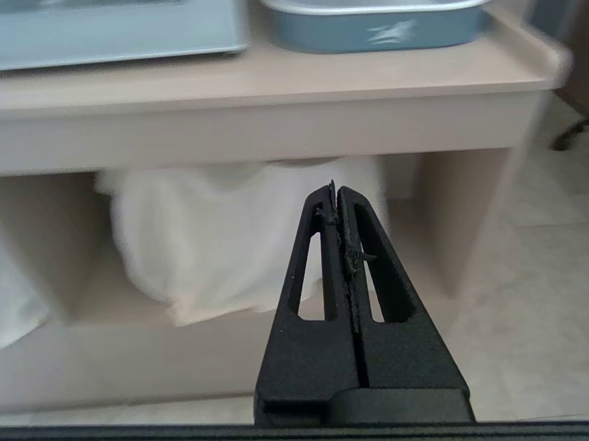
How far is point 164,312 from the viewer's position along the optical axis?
2.756 ft

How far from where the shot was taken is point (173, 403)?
3.582 feet

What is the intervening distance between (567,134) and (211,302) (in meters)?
1.829

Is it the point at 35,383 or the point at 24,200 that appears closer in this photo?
the point at 24,200

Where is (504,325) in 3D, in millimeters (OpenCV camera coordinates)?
(661, 331, 1232)

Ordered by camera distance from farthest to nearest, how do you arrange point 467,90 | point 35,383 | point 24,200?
point 35,383, point 24,200, point 467,90

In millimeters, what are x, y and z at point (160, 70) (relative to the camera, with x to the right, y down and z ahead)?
(-184, -207, 551)

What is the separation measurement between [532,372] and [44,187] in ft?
4.332

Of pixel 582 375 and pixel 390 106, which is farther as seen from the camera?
pixel 582 375

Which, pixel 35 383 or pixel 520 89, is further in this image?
pixel 35 383

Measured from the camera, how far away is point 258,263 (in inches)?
31.25

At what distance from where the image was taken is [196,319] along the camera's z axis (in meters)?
0.815

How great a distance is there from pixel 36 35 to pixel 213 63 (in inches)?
8.76

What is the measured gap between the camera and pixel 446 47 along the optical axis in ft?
1.918

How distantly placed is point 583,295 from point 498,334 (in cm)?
36.8

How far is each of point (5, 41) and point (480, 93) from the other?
61.2 centimetres

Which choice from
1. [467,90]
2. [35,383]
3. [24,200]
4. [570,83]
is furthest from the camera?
[570,83]

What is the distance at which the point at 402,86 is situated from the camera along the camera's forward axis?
499 millimetres

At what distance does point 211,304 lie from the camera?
81.9 cm

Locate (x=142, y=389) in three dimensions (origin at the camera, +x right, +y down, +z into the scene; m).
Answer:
(-0.391, 0.434, 1.028)

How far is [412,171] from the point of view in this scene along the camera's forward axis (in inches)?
39.97

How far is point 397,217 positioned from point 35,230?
781 millimetres

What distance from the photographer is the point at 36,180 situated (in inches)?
28.86
